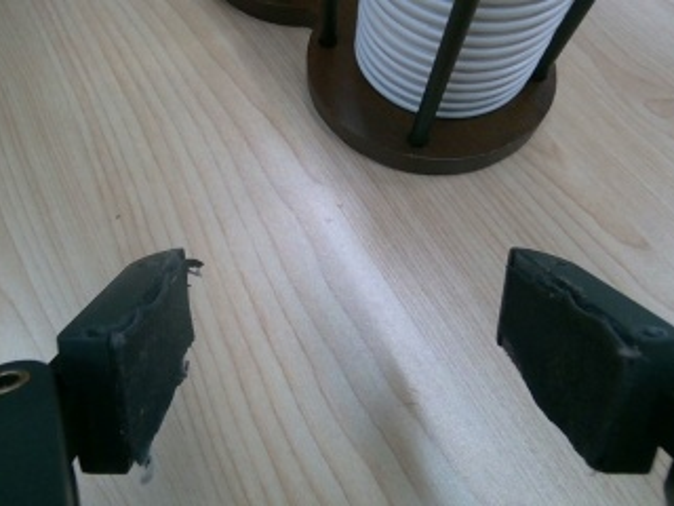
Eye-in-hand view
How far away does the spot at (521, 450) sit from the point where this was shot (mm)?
148 mm
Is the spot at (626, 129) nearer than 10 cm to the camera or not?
nope
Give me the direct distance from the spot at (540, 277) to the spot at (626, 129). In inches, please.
6.1 in
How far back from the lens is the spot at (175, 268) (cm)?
8.9 cm
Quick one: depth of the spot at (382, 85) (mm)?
186 mm
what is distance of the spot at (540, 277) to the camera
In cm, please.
8.7 cm
